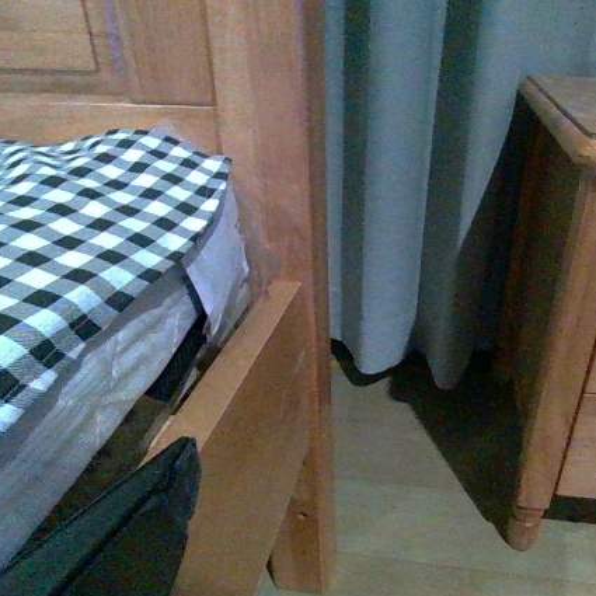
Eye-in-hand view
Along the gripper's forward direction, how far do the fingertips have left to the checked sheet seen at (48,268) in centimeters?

around 13.6cm

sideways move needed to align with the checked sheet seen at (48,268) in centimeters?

14.1cm to the left

